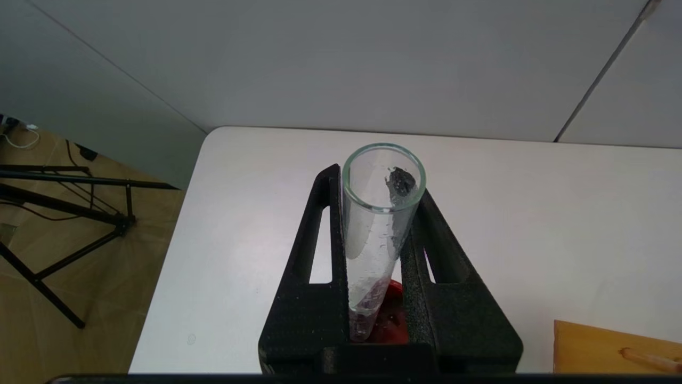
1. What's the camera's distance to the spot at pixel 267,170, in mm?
approximately 402 millimeters
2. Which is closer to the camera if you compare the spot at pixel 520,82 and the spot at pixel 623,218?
the spot at pixel 520,82
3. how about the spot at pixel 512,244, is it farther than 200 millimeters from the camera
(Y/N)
Y
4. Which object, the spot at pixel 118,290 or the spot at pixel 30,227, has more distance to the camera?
the spot at pixel 30,227
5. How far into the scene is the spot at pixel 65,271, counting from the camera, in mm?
approximately 1469 millimeters
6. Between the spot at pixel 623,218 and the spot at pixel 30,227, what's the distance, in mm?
approximately 2174 millimeters
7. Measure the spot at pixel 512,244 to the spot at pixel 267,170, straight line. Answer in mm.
approximately 267 millimeters
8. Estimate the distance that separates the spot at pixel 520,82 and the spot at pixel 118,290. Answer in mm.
approximately 1569 millimeters
